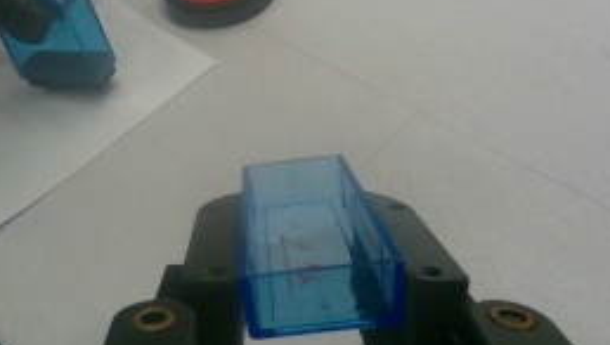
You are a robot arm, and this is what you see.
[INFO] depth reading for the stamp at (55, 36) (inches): 9.5
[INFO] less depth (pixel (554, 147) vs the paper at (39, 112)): pixel (554, 147)
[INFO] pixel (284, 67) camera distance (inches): 10.8
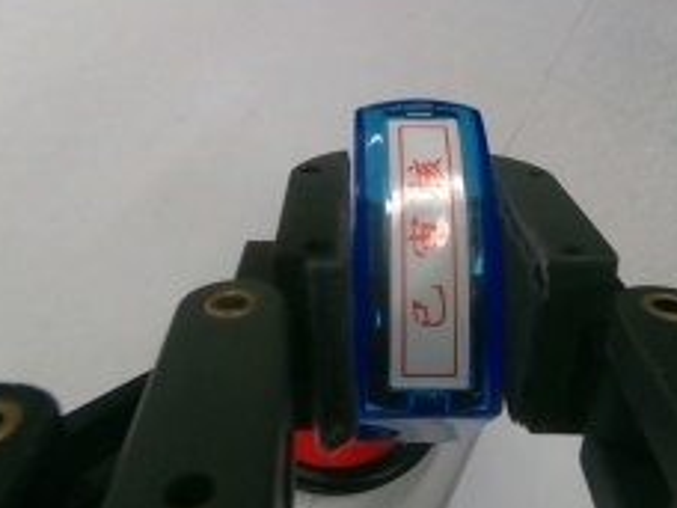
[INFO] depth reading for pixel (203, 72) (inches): 9.4
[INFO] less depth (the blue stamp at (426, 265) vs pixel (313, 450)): blue stamp at (426, 265)
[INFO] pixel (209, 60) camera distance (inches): 9.5
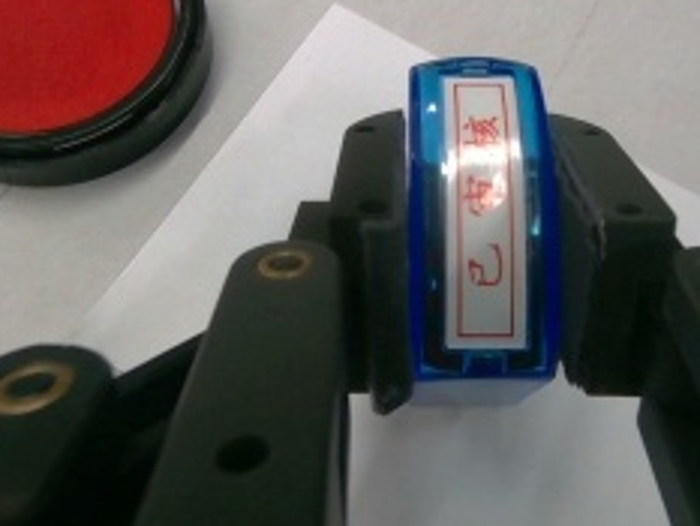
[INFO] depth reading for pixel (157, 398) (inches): 3.0
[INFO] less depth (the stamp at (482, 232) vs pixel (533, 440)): stamp at (482, 232)
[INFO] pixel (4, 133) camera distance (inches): 5.4
